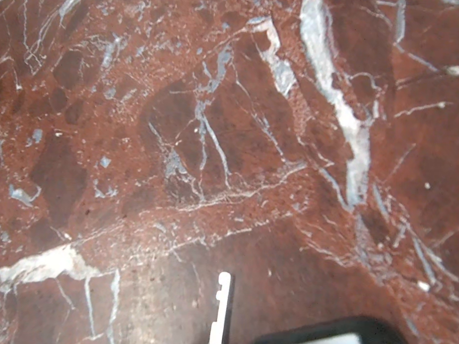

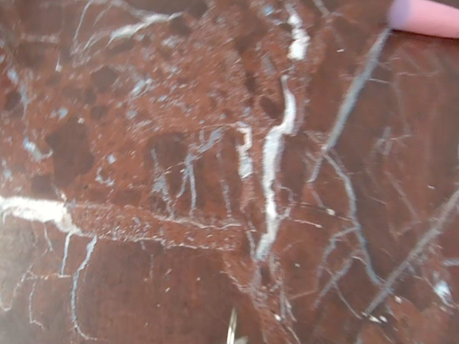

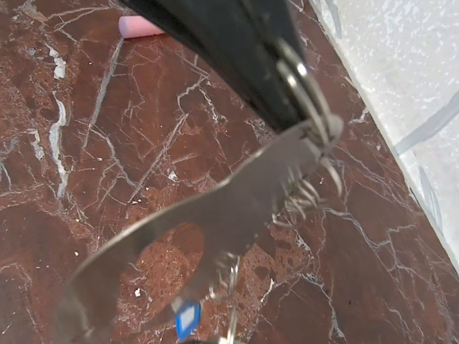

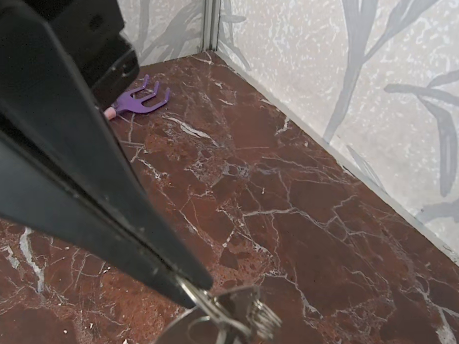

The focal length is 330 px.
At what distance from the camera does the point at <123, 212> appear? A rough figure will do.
8 cm.

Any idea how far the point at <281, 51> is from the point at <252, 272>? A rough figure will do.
43 cm.

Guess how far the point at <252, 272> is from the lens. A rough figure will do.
42 cm.

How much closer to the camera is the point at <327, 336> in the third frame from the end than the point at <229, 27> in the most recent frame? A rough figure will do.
61 cm.

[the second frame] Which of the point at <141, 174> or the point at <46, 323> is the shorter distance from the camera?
The point at <46, 323>.

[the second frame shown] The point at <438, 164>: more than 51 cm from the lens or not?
No.

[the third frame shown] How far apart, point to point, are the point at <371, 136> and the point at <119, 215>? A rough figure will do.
40 cm.

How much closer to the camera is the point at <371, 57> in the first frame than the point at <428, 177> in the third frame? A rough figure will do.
40 cm.

